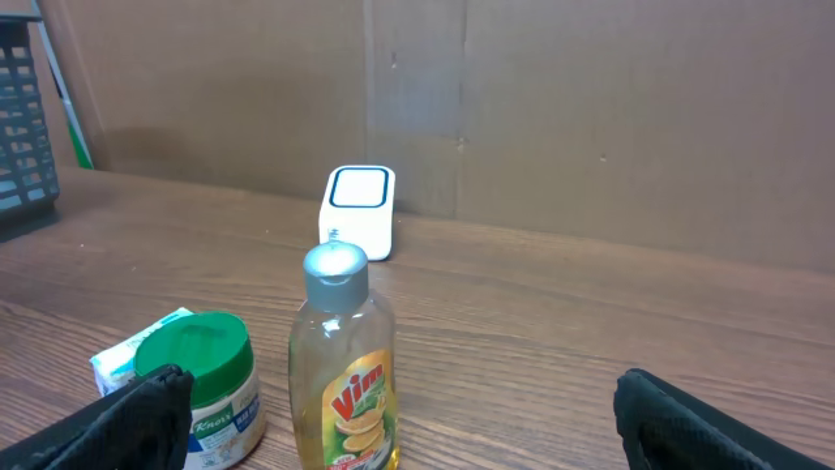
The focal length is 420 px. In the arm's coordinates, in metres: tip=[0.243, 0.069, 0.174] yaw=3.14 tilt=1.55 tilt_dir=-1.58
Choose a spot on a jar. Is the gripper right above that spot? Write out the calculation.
Jar: pixel (201, 344)
Where the gripper would land: below the picture
Offset right in the picture: about -0.132 m
Offset up in the picture: about 0.137 m
Picture right, in the arm's axes = (cos(yaw), sin(yaw)) = (cos(3.14), sin(3.14)) = (-1.000, 0.002)
Picture up, in the arm's axes = (-sin(yaw), cos(yaw)) = (-0.002, -1.000)
Move = offset right * picture right + offset up * picture up = -0.132 * (-1.000, 0.002) + 0.137 * (-0.002, -1.000) = (0.132, -0.137) m
Goal = tip + move = (0.243, 0.069) + (0.132, -0.137) = (0.375, -0.068) m
Distance to move = sqrt(0.132^2 + (-0.137)^2) = 0.190 m
Lined up (within 0.02 m)? 0.190 >= 0.02, so no
